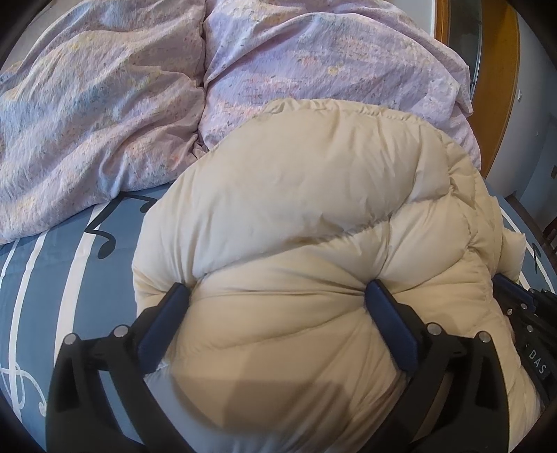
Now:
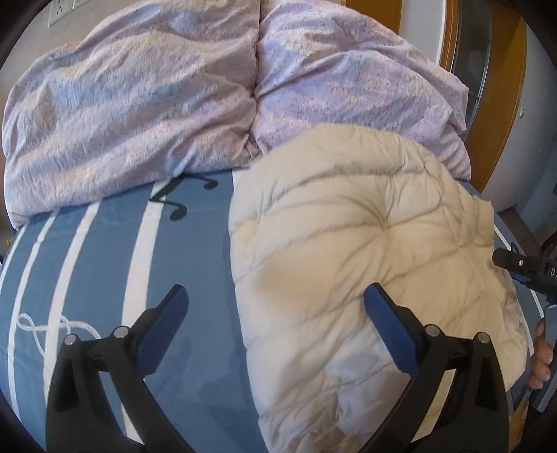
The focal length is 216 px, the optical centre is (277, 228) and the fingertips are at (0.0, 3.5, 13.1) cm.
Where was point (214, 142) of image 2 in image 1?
[148, 150]
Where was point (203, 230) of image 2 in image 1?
[126, 272]
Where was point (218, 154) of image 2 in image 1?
[153, 165]
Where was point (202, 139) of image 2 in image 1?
[132, 149]
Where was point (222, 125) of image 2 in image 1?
[158, 126]
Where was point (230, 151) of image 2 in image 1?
[169, 158]
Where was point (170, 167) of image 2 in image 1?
[105, 187]
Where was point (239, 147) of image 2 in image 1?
[181, 152]
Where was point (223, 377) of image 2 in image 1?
out of view
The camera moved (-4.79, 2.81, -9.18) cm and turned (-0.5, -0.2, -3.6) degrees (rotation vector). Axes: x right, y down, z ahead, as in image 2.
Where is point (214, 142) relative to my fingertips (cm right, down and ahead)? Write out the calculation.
Match in image 1: (148, 150)
Lens distortion: too large to triangulate
Depth by eye ≈ 29.3 cm
Right of the camera ≈ -9.3 cm
Down from the camera ≈ -12.8 cm
From the fingertips = (right, down, depth) - fingertips = (-9.3, -12.8, 29.3) - (0.0, 3.5, 13.1) = (-9.3, -16.3, 16.2) cm
If I closed now, would that point be between the fingertips? no
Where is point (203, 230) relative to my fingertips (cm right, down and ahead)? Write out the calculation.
Match in image 1: (126, 272)
Lens distortion: too large to triangulate
Depth by eye ≈ 24.8 cm
Right of the camera ≈ -8.8 cm
Down from the camera ≈ 0.2 cm
From the fingertips = (right, down, depth) - fingertips = (-8.8, 0.2, 24.8) - (0.0, 3.5, 13.1) = (-8.8, -3.3, 11.7) cm
If I closed now, would that point be between the fingertips? no
